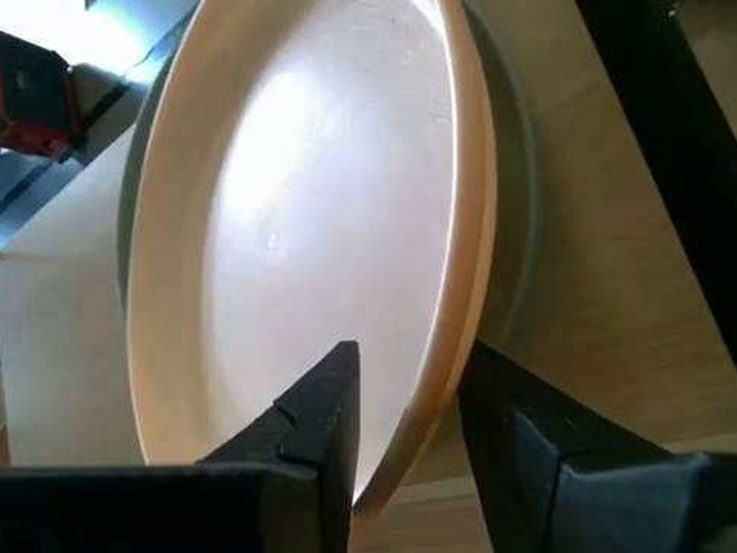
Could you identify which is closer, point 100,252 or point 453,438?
point 453,438

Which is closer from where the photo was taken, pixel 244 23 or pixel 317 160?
pixel 317 160

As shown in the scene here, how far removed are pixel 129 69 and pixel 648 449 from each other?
249.7 cm

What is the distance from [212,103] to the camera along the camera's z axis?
7.84 inches

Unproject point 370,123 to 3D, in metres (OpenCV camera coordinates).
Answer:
(0.001, -0.044, 0.144)

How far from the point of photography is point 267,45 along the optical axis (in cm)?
18.3

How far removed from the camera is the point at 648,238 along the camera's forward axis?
0.127 meters

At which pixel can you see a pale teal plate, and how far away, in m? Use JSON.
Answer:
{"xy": [515, 185], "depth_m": 0.147}

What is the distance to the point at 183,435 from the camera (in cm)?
18.0

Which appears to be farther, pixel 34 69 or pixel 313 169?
pixel 34 69

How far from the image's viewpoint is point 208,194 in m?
0.206

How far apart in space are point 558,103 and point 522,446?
0.349 ft

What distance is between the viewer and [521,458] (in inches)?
2.79

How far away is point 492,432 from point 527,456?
12 millimetres

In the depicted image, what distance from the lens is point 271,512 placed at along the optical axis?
0.119ft

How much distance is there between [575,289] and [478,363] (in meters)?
0.060

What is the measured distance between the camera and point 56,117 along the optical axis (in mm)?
2212

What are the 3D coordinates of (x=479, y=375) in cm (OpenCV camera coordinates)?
(1.9, 1.7, 8.7)
